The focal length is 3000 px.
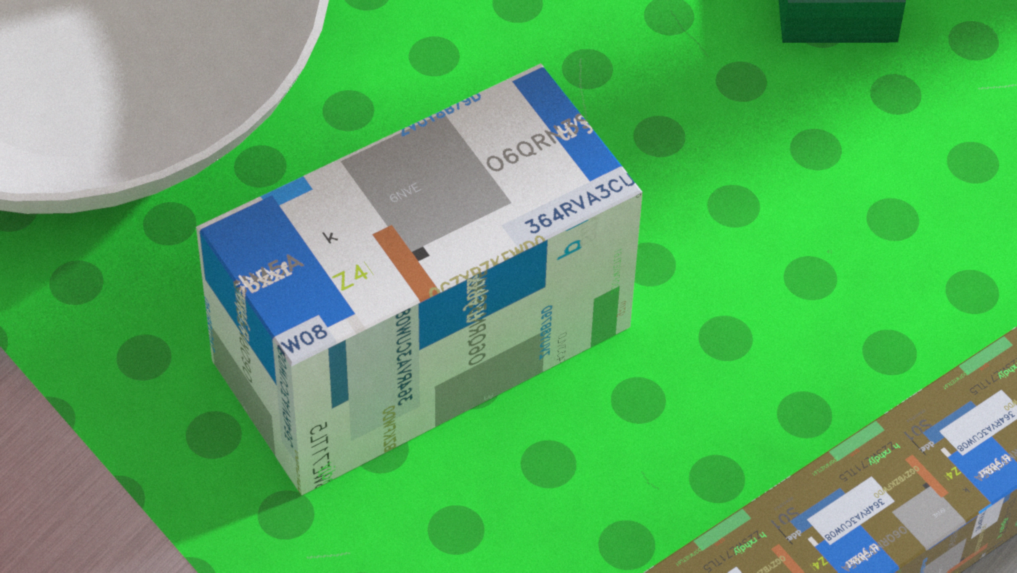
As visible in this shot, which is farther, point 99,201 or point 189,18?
point 189,18

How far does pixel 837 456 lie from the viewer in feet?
3.066

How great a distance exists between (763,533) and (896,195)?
0.170 metres

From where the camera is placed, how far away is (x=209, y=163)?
0.989 metres

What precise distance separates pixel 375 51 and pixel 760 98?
13.8 centimetres

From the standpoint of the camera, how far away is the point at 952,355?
1.001m

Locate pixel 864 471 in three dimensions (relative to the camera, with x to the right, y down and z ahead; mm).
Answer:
(111, 57, 932)

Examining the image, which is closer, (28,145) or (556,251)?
(556,251)

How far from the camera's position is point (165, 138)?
40.96 inches

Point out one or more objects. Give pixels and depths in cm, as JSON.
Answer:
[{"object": "box", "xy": [420, 275], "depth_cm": 92.1}]

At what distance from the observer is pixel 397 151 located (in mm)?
948

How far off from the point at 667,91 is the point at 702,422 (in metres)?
0.138

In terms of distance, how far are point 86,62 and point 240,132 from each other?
0.103 metres

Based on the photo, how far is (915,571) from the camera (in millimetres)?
925

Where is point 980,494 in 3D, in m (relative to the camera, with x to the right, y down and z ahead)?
(0.146, 0.064, 0.928)

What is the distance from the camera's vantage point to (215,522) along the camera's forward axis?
0.961 meters

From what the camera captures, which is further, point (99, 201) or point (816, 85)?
point (816, 85)

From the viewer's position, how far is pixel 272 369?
0.926 meters
